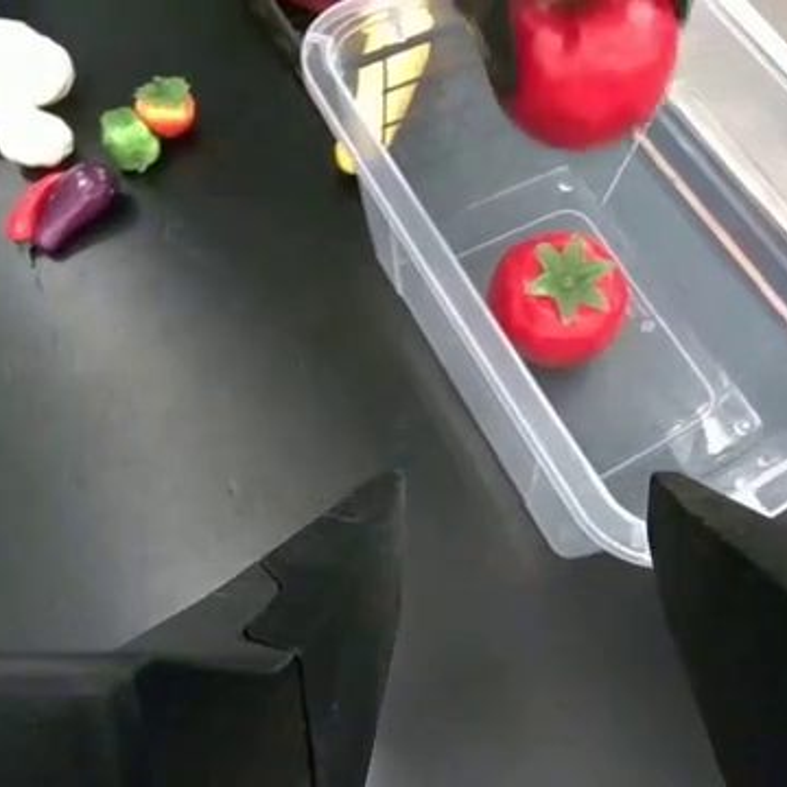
The way the red tomato at (560,294) must go, vertically in the frame, to land at the fruit at (162,106) is up.
The horizontal direction the red tomato at (560,294) must move in the image to reach the fruit at (162,106) is left.
